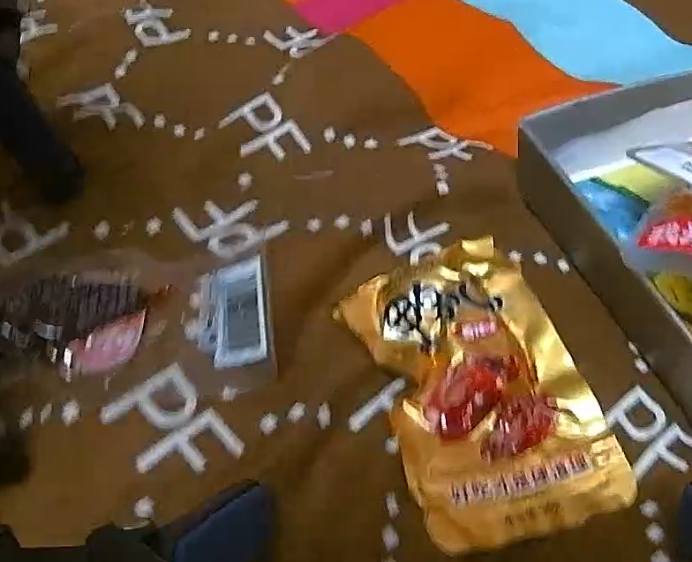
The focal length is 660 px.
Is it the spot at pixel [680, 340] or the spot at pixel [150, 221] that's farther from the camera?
The spot at pixel [150, 221].

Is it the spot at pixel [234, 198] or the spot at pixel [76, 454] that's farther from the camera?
The spot at pixel [234, 198].

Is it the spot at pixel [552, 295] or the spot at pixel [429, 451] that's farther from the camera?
The spot at pixel [552, 295].

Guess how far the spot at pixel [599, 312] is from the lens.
Approximately 21.0 centimetres.

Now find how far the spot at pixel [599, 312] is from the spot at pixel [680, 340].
Approximately 4.4 centimetres.

